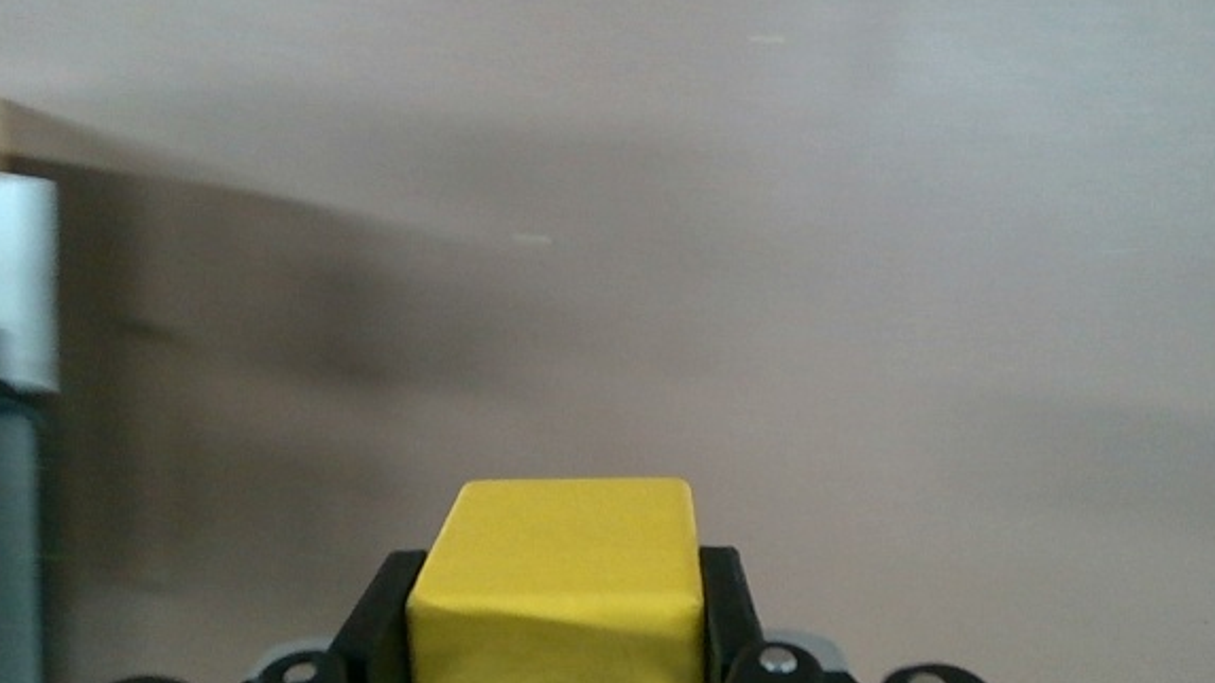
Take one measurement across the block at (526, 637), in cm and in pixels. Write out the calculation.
Physical size ≈ 4.7 cm
Endpoints: (410, 639), (703, 634)
Size in the image = √((703 - 410)² + (639 - 634)²) = 293 px
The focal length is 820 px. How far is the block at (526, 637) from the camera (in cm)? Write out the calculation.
Depth = focal length · physical size / size in the image = 820 · 4.7 / 293 = 13.2 cm
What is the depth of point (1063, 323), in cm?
39.6
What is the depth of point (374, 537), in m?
0.478
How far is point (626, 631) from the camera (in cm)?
12.9
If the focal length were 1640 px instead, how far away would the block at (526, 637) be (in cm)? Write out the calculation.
Depth = focal length · physical size / size in the image = 1640 · 4.7 / 293 = 26.3 cm
